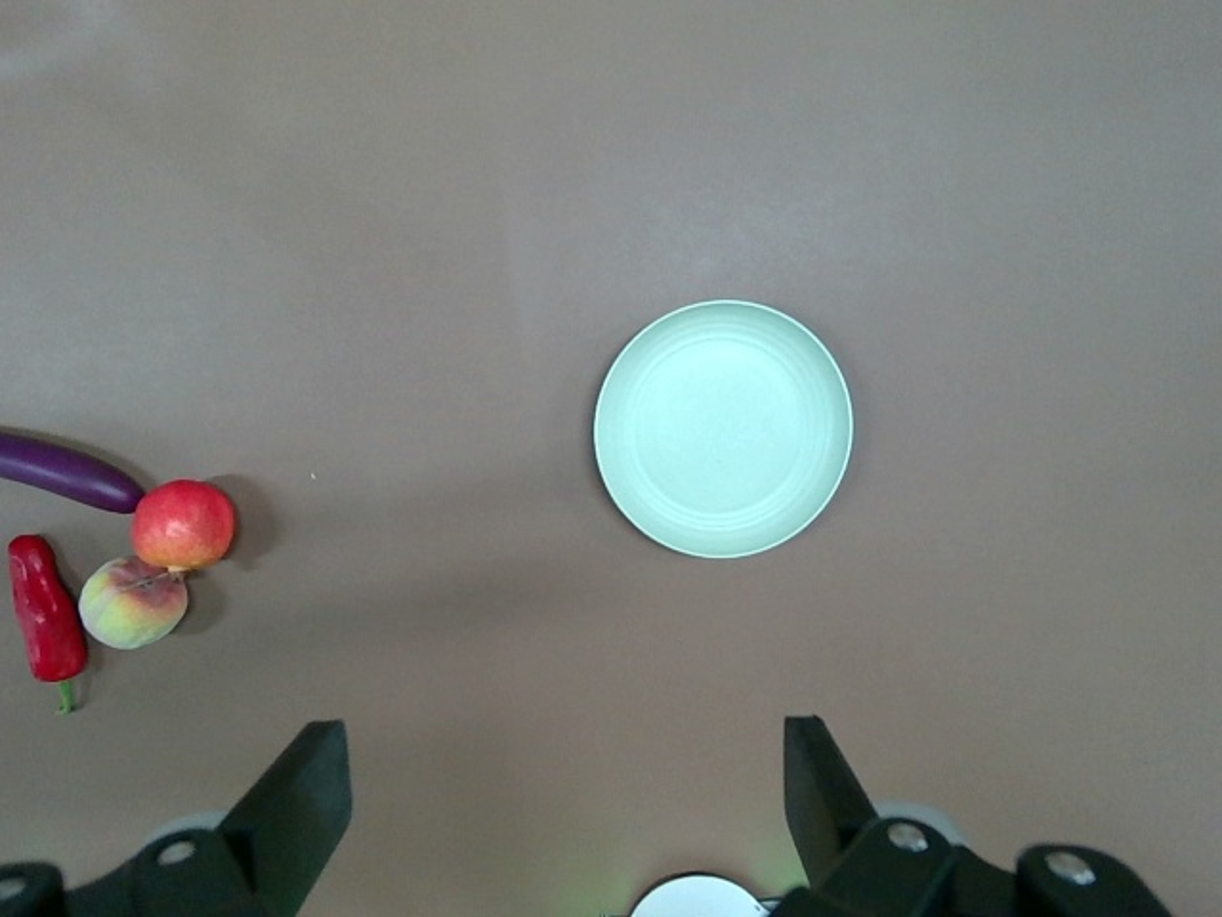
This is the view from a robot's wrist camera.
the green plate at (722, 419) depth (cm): 66.3
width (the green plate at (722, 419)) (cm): 22.7
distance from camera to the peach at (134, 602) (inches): 24.7
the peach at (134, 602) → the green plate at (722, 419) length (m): 0.534
